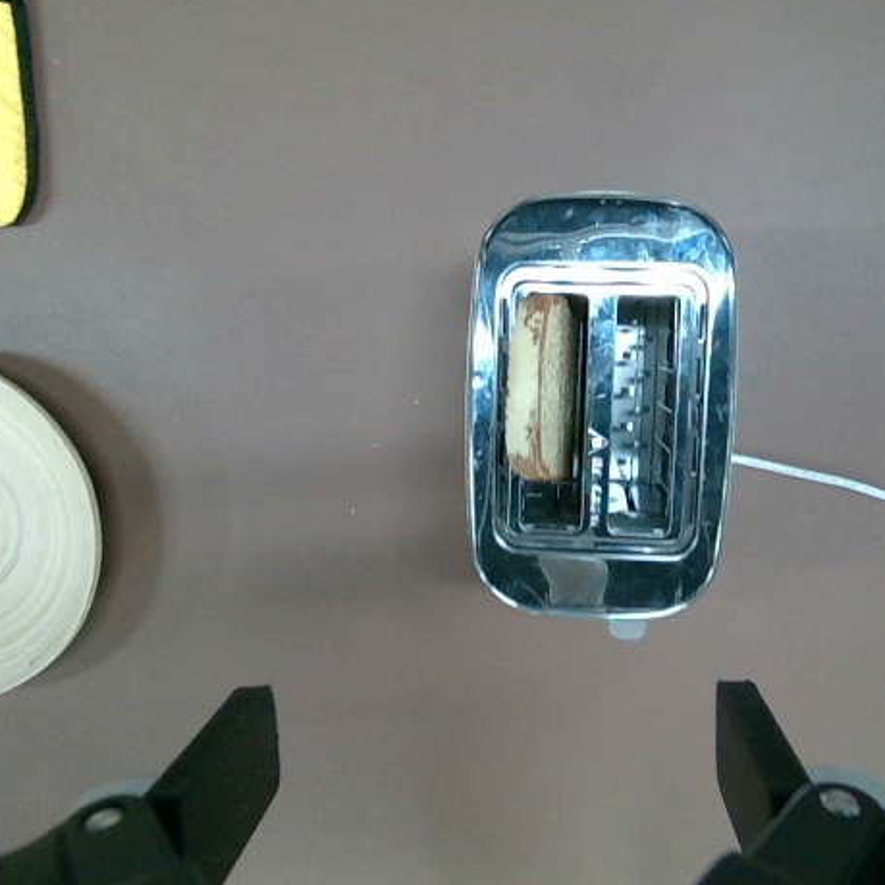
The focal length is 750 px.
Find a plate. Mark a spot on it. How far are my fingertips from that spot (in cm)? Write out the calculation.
Where the fingertips would meet: pixel (497, 696), depth ≈ 16.4 cm
Plate: pixel (12, 519), depth ≈ 63.6 cm
Ahead = object depth - fingertip depth = 63.6 - 16.4 = 47.2 cm
Right of the fingertips ≈ -44.9 cm
Down from the fingertips ≈ 2.2 cm
Total distance = sqrt(ahead^2 + right^2 + down^2) = sqrt(47.2^2 + (-44.9)^2 + 2.2^2) = 65.2 cm
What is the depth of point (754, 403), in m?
0.593
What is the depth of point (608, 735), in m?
0.633
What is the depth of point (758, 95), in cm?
56.6
